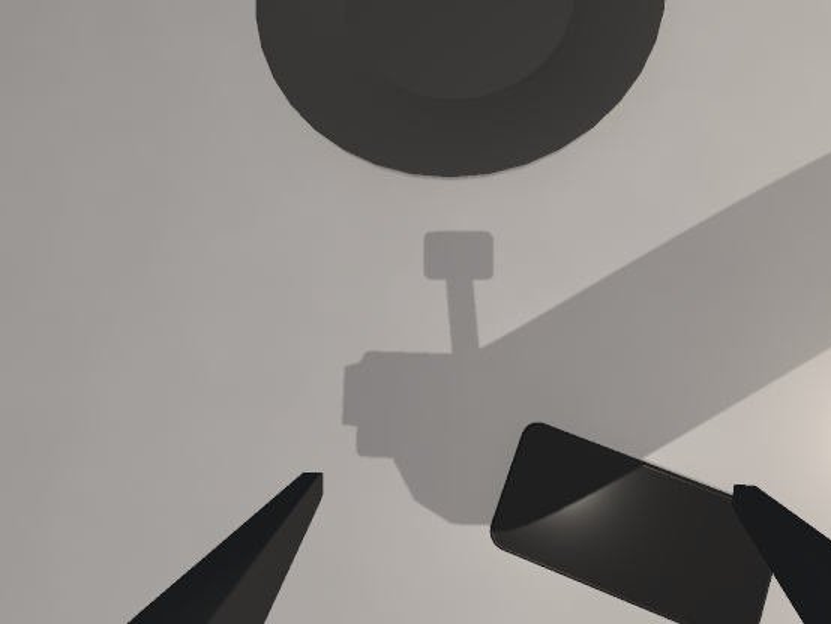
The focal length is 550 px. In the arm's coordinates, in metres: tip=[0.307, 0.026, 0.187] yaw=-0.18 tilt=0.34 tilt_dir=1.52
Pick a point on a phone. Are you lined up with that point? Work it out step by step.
Phone: at (629, 530)
Where the gripper would land: (519, 421)
Error right in the image ≈ 0.059 m
Error up in the image ≈ -0.053 m
Image right, in the arm's axes = (cos(yaw), sin(yaw)) = (cos(-0.18), sin(-0.18)) = (0.984, -0.179)
Image up, in the arm's axes = (-sin(yaw), cos(yaw)) = (0.179, 0.984)
Move = error right × image right + error up × image up = 0.059 × (0.984, -0.179) + (-0.053) × (0.179, 0.984) = (0.049, -0.063) m
New position = tip + move = (0.307, 0.026) + (0.049, -0.063) = (0.356, -0.037) m
Distance to move = √(0.049² + (-0.063)²) = 0.080 m
Lined up (within 0.02 m)? 0.080 ≥ 0.02, so no
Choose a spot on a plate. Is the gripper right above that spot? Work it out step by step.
Plate: at (458, 26)
Where the gripper would land: (519, 421)
Error right in the image ≈ -0.043 m
Error up in the image ≈ 0.250 m
Image right, in the arm's axes = (cos(yaw), sin(yaw)) = (cos(-0.18), sin(-0.18)) = (0.984, -0.179)
Image up, in the arm's axes = (-sin(yaw), cos(yaw)) = (0.179, 0.984)
Move = error right × image right + error up × image up = -0.043 × (0.984, -0.179) + 0.250 × (0.179, 0.984) = (0.002, 0.254) m
New position = tip + move = (0.307, 0.026) + (0.002, 0.254) = (0.309, 0.280) m
Distance to move = √(0.002² + 0.254²) = 0.254 m
Lined up (within 0.02 m)? 0.254 ≥ 0.02, so no
